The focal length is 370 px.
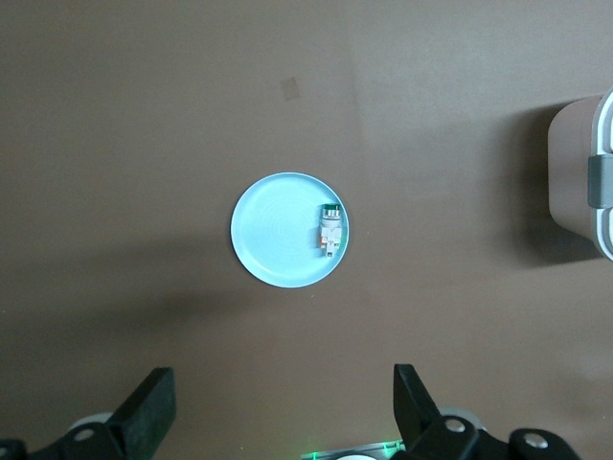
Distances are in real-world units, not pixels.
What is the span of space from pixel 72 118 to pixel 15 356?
42.4 centimetres

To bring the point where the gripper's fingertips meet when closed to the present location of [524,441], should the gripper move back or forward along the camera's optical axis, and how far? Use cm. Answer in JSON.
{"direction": "back", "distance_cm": 6.9}

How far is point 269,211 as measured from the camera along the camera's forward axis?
1.937 ft

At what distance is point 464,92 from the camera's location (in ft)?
1.822

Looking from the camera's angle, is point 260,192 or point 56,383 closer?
point 260,192

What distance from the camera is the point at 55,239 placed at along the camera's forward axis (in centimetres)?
59.7

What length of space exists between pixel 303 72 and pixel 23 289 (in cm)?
57.9

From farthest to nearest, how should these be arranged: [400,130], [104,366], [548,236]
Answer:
[104,366], [548,236], [400,130]

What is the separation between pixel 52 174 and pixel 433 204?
1.976 feet

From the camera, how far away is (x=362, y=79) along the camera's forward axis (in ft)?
1.805

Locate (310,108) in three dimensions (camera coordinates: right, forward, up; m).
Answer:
(0.002, 0.559, 0.189)

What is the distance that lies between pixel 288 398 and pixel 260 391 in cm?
5.3

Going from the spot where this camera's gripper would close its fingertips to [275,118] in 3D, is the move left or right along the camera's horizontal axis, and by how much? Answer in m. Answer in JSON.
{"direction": "left", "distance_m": 0.042}

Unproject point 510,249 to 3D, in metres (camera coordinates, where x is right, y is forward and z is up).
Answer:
(0.333, 0.610, -0.026)

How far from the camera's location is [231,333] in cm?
63.7

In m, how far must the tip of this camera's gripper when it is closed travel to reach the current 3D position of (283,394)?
0.550

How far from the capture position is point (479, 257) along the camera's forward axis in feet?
2.007

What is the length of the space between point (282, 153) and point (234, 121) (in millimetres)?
87

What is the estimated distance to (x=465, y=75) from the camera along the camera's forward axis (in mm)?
550

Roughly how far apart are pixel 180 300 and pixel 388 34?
1.735 ft

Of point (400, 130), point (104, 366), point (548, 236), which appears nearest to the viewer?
point (400, 130)

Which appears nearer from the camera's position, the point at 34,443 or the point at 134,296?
the point at 134,296

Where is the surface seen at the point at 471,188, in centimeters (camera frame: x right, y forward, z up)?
(25.7, 58.7, 7.3)

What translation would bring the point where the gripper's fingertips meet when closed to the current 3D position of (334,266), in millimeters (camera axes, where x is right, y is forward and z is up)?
(50, 431, 10)

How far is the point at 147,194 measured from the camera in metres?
0.583

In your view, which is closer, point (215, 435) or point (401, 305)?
point (401, 305)

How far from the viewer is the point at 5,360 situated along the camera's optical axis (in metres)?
0.642
